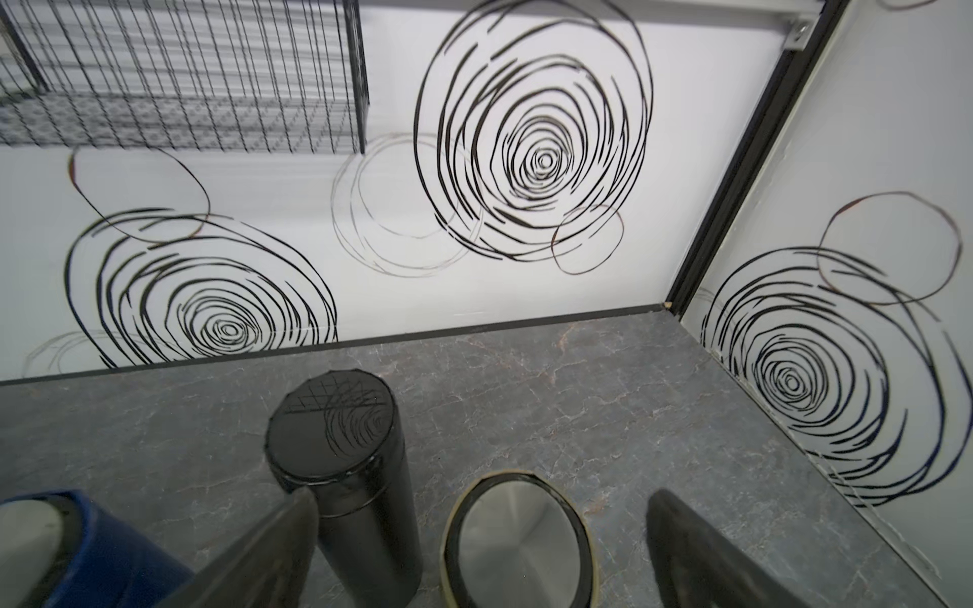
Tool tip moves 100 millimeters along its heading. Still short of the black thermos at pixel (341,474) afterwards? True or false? false
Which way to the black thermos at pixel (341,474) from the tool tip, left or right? left
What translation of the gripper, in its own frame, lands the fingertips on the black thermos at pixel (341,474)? left by 64 millimeters, down by 44 millimeters and forward by 43 millimeters
